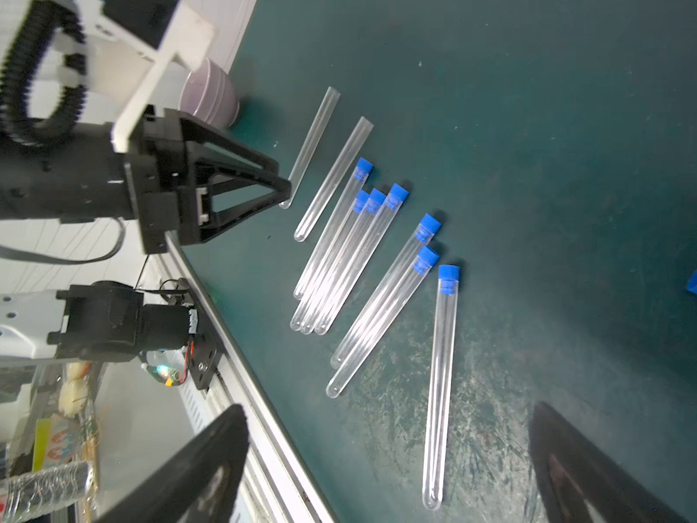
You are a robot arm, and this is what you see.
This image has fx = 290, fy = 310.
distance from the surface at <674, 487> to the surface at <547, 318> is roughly 9.1 cm
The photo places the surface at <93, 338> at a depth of 37.5 cm.
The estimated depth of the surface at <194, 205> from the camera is 21.3 cm.
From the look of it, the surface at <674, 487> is 12.9 cm from the camera.
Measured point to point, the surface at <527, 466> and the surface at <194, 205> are 26.7 cm apart.
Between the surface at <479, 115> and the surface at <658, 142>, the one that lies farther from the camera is the surface at <479, 115>.
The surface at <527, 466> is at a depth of 17.2 cm.
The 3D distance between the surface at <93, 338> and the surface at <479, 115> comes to 46.5 cm.
